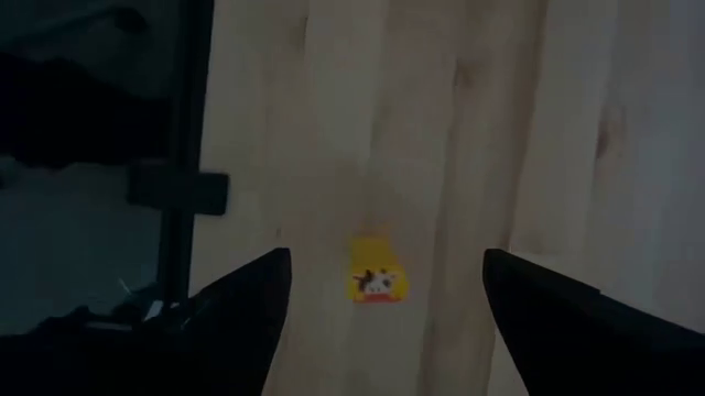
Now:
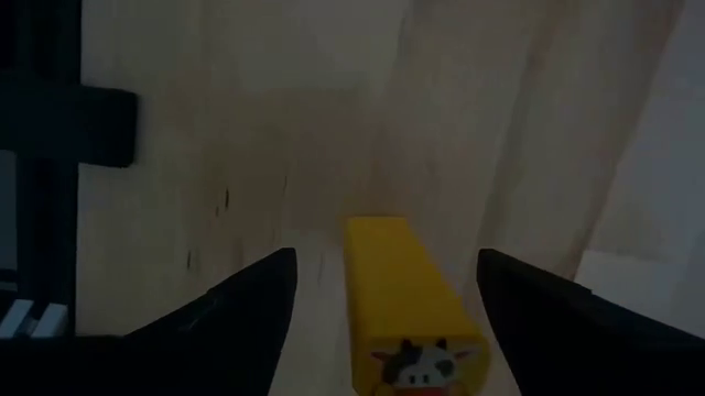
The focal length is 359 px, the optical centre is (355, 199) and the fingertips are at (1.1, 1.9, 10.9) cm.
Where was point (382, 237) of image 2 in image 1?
[366, 243]
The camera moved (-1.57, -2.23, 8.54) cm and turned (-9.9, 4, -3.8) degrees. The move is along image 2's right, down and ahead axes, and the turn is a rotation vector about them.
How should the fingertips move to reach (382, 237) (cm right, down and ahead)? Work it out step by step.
Same point in image 1: (366, 243)
Lens distortion: small
With the camera's turn undone = (366, 243) rotated by (9.9, -4, 3.8) degrees = (340, 181)
Shift in y = 181 − 237 = -56 px
Pixels from centre = 181 − 199 = -18 px
Depth = (focal length × move down − pixels from centre × move ahead) / shift = (359 × (-2.23) − (-18) × 8.54) / (-56) = (-800.57 − (-153.72)) / (-56) = -646.85 / (-56) = 11.6 cm
Right of the camera = (x − centre x) × depth / focal length = (382 − 355) × 11.6 / 359 = 0.9 cm
Down from the camera = (y − centre y) × depth / focal length = (237 − 199) × 11.6 / 359 = 1.2 cm
From the fingertips = (right, down, depth) − fingertips = (0.9, 1.2, 11.6) − (1.1, 1.9, 10.9) = (-0.2, -0.7, 0.7) cm
Between the fingers? maybe
